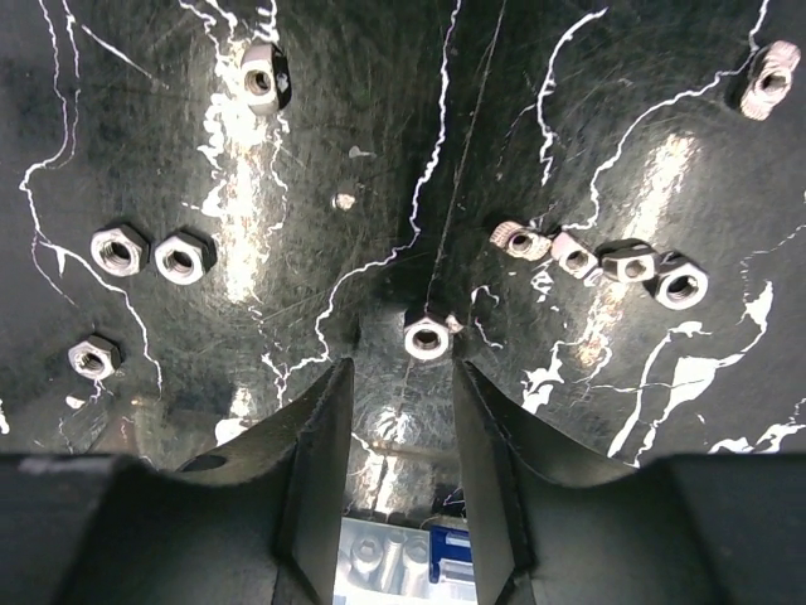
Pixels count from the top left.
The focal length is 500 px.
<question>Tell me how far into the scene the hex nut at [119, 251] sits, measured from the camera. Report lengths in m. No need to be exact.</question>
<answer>roughly 0.14m</answer>
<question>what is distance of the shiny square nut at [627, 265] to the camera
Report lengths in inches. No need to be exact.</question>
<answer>roughly 5in</answer>
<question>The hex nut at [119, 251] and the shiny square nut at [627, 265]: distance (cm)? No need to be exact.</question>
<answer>roughly 14cm</answer>
